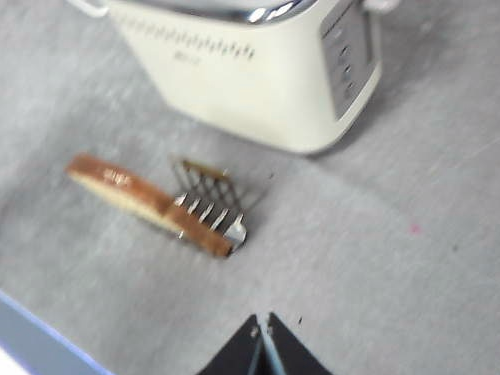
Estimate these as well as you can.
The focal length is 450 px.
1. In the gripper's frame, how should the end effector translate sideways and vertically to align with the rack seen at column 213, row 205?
left: 2.1 in, down: 2.6 in
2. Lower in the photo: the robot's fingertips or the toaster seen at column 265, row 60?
the robot's fingertips
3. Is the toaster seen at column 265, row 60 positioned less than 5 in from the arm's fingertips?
no
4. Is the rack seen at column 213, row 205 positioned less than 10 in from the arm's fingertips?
no
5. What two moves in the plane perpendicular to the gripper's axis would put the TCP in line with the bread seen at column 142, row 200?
left: 3.6 in, down: 1.0 in
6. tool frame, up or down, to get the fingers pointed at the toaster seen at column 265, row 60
up
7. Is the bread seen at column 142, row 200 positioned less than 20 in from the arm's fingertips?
yes
